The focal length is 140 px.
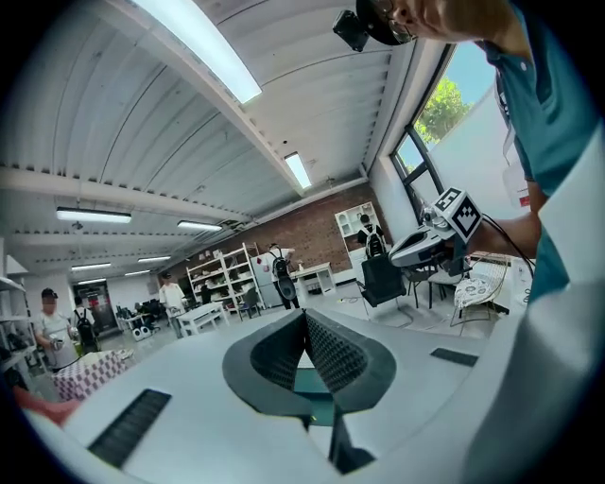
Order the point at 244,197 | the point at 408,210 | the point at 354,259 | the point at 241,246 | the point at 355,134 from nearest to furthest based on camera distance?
the point at 355,134, the point at 408,210, the point at 244,197, the point at 354,259, the point at 241,246

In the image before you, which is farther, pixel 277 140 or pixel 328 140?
pixel 328 140

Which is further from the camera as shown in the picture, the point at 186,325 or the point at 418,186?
the point at 418,186

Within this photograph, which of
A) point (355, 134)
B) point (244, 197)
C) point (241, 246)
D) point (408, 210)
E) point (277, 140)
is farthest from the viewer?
point (241, 246)

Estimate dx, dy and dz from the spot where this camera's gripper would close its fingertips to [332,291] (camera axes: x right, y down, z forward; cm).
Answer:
(80.3, 149.5, 392.2)

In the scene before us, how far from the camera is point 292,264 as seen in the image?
4791mm

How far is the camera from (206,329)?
11.249ft

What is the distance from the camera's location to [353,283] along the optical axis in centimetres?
423.0

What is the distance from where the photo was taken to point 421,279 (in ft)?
5.95

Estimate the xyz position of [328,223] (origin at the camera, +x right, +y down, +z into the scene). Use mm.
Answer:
(763, -514, 4537)

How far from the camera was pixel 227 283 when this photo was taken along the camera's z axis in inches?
177.50

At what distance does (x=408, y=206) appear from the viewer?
294.0 centimetres

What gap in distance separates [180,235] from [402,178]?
7.00 meters

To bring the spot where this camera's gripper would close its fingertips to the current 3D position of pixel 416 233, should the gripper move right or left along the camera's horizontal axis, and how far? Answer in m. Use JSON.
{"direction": "right", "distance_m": 0.233}

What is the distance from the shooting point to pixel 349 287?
12.957ft

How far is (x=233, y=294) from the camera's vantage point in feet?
14.63

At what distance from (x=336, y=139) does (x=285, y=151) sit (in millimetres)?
1042

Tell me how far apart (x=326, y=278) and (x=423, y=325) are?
112.75 inches

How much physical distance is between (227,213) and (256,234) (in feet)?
4.49

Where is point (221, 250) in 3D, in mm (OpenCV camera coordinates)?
(-3184, 443, 4995)

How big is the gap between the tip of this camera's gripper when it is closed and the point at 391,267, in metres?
1.96

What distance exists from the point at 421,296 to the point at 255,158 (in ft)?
12.86

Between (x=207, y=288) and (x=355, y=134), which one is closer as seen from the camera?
(x=355, y=134)

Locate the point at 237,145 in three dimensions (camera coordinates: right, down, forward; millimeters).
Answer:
(-1043, -1470, 1857)

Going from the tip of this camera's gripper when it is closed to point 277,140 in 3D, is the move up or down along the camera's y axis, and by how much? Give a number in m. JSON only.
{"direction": "up", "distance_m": 1.720}

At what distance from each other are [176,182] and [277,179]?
2.17m

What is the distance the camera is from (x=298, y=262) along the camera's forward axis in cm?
475.9
